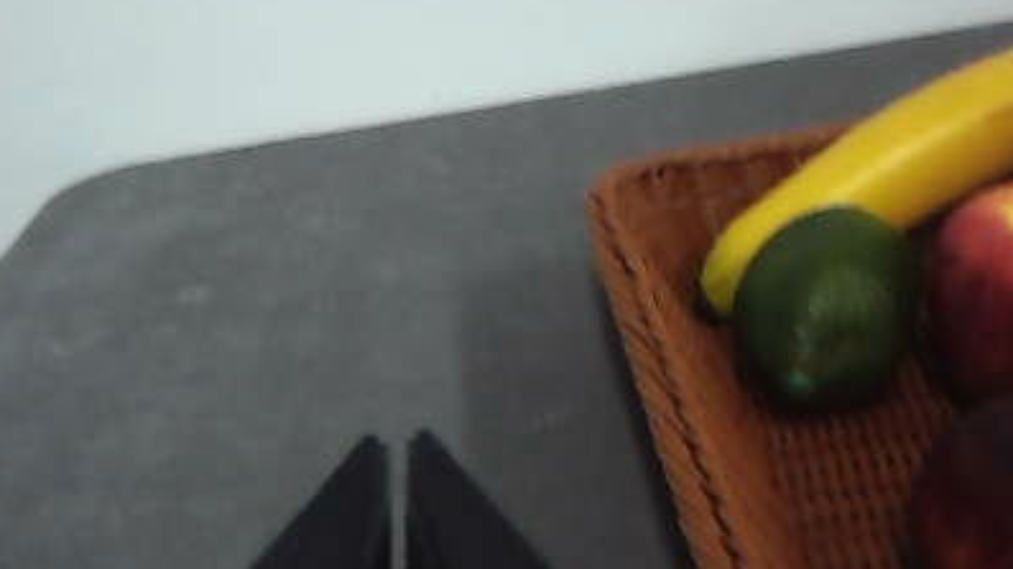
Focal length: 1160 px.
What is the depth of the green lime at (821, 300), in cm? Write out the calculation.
Physical size ≈ 6.4 cm
Edges: (821, 213), (821, 406)
Apparent size = 406 - 213 = 193 px
Distance from the camera = focal length · physical size / apparent size = 1160 · 6.4 / 193 = 38.5 cm
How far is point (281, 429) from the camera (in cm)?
45.1
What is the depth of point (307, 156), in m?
0.74
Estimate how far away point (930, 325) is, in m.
0.41
